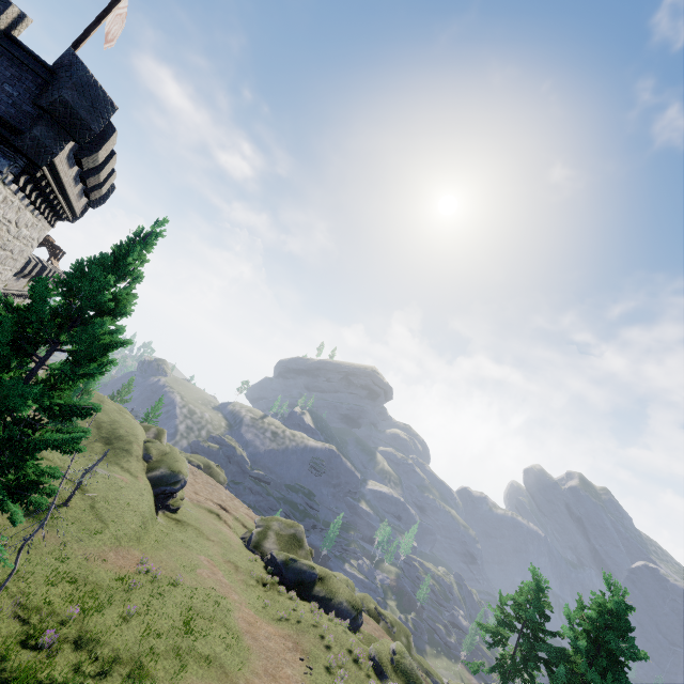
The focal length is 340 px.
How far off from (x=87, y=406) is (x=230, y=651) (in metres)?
18.8

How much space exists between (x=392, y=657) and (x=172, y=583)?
16693 mm

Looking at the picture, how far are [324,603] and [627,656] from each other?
23043 mm

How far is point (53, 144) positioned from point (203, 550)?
35.0 metres

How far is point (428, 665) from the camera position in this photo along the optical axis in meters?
51.2

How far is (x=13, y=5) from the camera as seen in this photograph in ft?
30.9

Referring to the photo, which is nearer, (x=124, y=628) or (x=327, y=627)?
(x=124, y=628)

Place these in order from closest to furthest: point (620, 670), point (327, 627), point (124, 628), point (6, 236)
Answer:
1. point (6, 236)
2. point (124, 628)
3. point (620, 670)
4. point (327, 627)

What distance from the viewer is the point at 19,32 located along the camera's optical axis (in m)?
10.3

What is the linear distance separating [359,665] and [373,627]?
31.3m

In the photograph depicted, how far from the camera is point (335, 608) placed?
3112 centimetres

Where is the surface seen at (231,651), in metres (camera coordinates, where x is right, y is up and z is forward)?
(-6.53, -18.26, 20.19)

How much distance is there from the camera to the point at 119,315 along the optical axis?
1030 centimetres

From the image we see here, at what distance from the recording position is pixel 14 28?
9.98 m

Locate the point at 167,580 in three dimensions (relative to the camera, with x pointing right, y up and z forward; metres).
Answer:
(-12.25, -16.75, 23.98)

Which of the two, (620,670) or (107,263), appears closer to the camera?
(107,263)

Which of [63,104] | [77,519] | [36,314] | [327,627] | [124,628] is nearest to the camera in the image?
[36,314]

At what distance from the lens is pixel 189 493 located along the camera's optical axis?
5519 cm

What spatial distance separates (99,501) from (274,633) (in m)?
16.6

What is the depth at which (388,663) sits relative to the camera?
2461cm

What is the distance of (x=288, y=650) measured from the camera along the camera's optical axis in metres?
23.3

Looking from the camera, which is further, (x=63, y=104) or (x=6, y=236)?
(x=6, y=236)

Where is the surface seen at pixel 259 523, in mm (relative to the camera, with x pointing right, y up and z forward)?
(-10876, -23786, 44906)
